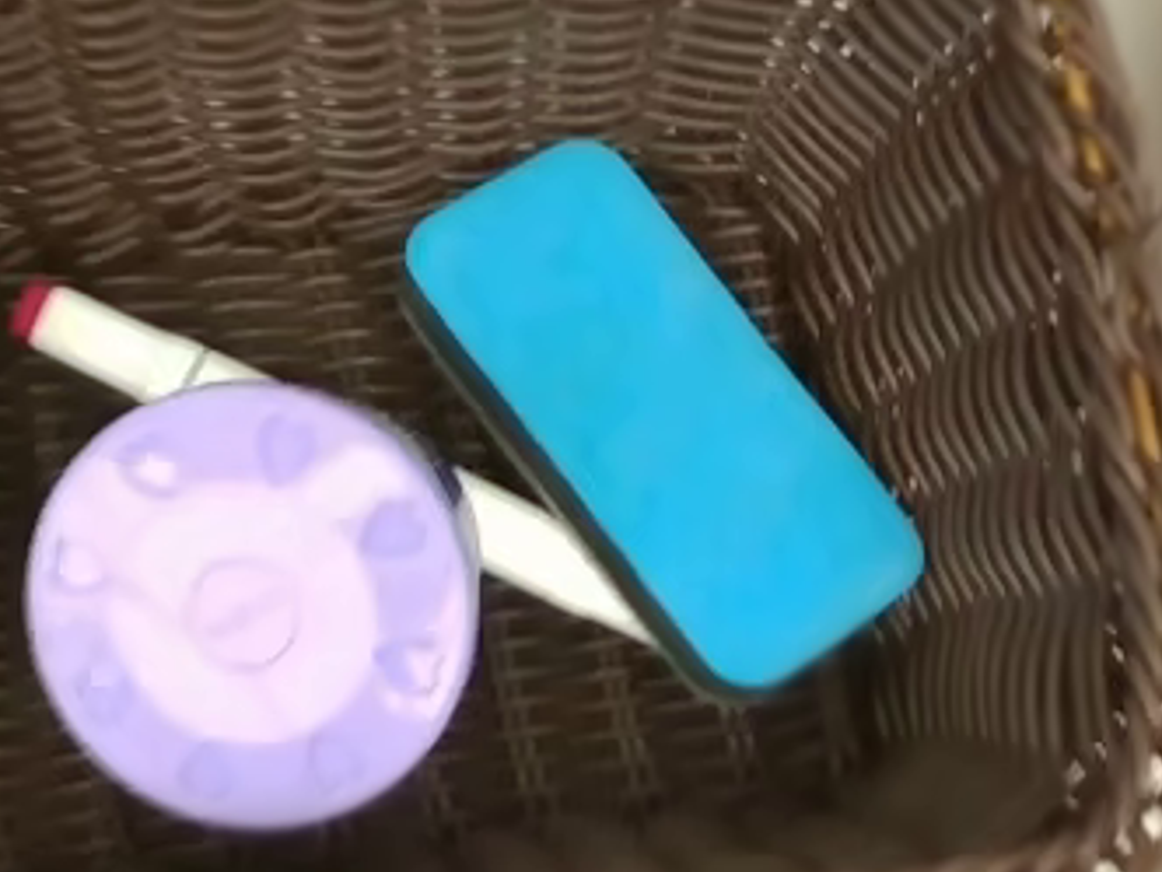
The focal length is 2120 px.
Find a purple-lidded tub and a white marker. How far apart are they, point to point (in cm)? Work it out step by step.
Purple-lidded tub: pixel (253, 607), depth ~ 35.6 cm
White marker: pixel (127, 355), depth ~ 41.9 cm
Difference in the image plane ~ 5.8 cm
Depth difference = 41.9 - 35.6 = 6.3 cm
Distance = sqrt(difference in the image plane**2 + depth difference**2) = sqrt(5.8**2 + 6.3**2) = 8.6 cm
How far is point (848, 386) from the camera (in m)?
0.42
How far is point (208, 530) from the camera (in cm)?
35.6
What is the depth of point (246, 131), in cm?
40.7
